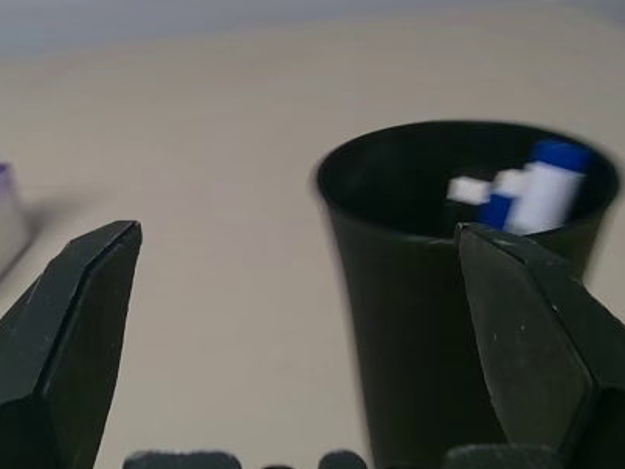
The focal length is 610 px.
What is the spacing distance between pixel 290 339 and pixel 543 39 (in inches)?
24.85

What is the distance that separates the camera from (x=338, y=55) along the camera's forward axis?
31.74 inches

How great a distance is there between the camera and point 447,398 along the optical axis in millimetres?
183

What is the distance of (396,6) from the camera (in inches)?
54.12

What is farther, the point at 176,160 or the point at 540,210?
the point at 176,160

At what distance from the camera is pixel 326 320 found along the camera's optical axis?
0.32 m

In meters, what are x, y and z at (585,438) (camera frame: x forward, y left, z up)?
(0.090, -0.037, -0.027)

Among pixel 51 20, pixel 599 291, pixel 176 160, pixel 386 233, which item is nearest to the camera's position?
pixel 386 233

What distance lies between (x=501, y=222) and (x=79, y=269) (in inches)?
5.71

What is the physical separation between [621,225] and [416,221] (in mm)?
209

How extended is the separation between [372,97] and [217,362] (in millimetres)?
413

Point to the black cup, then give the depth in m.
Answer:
(410, 326), 0.171 m

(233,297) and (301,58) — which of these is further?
(301,58)

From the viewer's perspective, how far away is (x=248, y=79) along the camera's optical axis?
2.437ft

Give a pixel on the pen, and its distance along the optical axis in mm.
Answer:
[537,182], 194 mm

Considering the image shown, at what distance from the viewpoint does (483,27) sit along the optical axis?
0.88 meters

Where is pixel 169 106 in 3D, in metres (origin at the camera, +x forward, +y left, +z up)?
(0.671, 0.160, 0.144)

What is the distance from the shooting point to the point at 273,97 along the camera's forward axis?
0.66 m

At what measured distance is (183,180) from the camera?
48.6 centimetres
